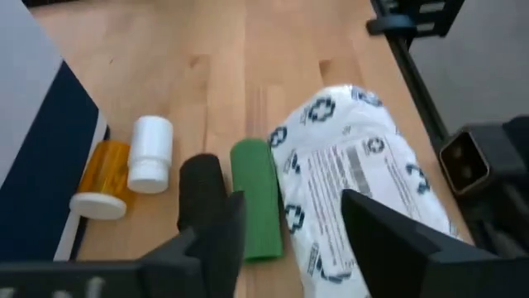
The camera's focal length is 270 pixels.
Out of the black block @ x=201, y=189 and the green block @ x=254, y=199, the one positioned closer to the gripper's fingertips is the green block.
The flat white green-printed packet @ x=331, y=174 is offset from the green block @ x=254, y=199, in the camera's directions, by 6 cm right, 2 cm up and 1 cm back.
